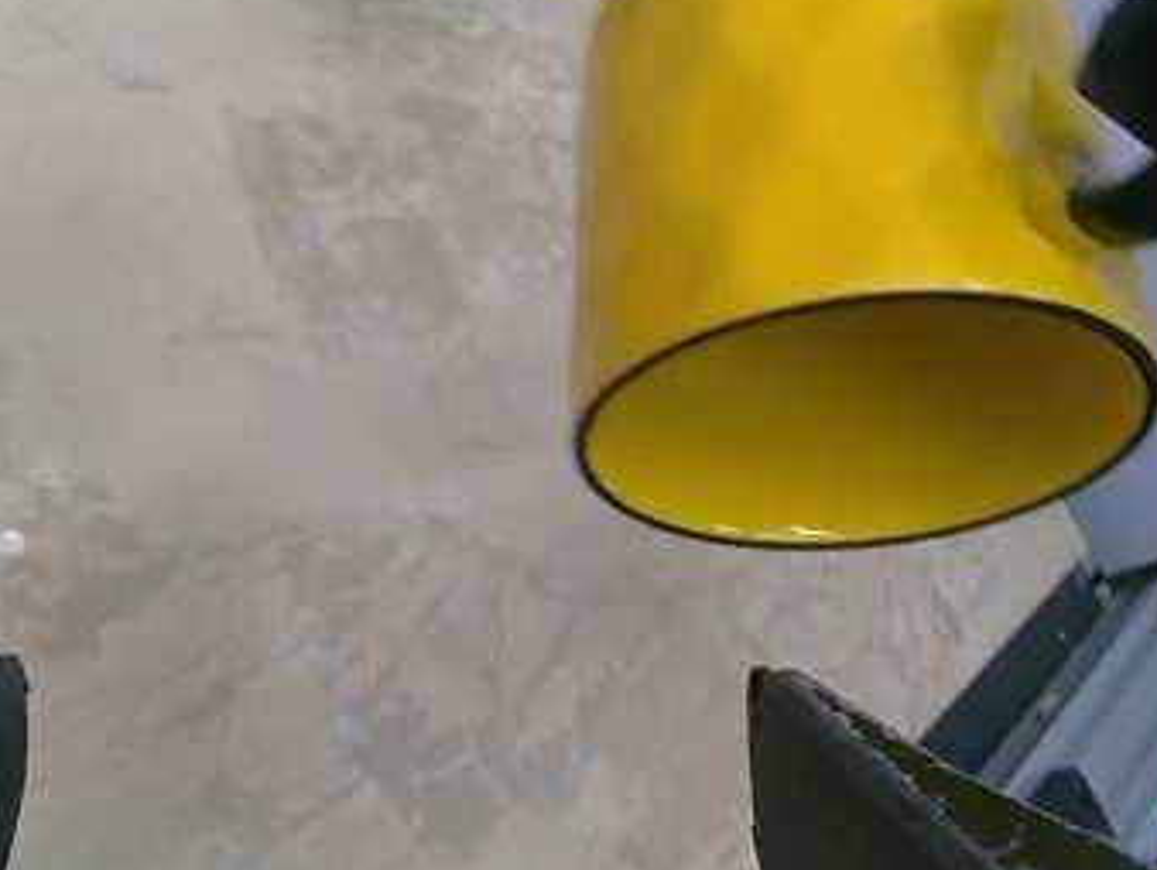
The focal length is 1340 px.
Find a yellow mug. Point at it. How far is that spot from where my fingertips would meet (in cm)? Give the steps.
Where the fingertips would meet: pixel (382, 701), depth: about 14.8 cm
Yellow mug: pixel (857, 66), depth: about 18.6 cm
Ahead = object depth - fingertip depth = 18.6 - 14.8 = 3.8 cm
Right of the fingertips: about 6.4 cm
Down from the fingertips: about -8.2 cm
Total distance = sqrt(ahead^2 + right^2 + down^2) = sqrt(3.8^2 + 6.4^2 + (-8.2)^2) = 11.1 cm
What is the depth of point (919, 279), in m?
0.169
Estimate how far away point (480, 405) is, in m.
0.428
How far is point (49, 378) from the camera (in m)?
0.336
